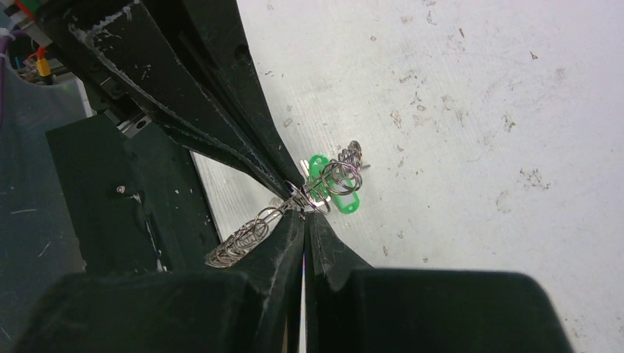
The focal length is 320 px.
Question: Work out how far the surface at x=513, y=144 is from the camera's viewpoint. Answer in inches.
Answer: Estimated at 14.4 in.

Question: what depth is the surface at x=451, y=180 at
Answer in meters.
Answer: Its depth is about 0.356 m.

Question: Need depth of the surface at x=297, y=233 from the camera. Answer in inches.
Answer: Estimated at 4.3 in.

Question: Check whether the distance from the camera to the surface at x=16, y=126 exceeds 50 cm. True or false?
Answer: False.

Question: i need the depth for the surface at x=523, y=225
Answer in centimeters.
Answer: Maybe 35.3 cm.

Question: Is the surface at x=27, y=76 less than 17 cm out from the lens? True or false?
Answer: False.

